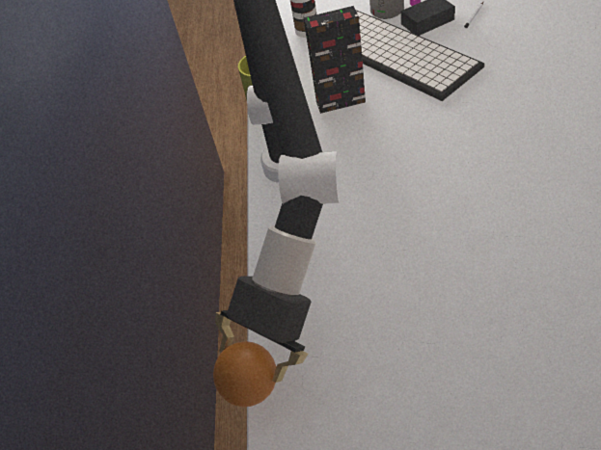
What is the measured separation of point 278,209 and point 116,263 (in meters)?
0.334

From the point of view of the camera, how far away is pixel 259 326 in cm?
74.8

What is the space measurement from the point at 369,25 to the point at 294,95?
669mm

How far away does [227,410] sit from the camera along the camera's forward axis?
5.731 ft

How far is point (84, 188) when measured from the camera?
3.461 feet

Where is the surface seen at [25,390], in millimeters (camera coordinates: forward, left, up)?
(788, 352, -212)

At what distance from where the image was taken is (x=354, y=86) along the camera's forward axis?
1.178 m

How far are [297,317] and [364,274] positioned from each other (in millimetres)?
229

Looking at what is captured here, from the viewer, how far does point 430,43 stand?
1281 millimetres

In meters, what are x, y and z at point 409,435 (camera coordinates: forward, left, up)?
(0.786, -0.137, -0.265)

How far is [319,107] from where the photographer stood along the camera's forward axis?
1199mm

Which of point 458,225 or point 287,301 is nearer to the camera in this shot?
point 287,301

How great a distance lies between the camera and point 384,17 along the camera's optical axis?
1379 mm

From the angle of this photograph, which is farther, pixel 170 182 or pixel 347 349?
pixel 170 182

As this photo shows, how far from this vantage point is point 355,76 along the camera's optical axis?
116.2 cm

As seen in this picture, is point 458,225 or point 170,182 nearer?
point 458,225

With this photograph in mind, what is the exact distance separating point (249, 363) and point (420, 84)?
2.287ft
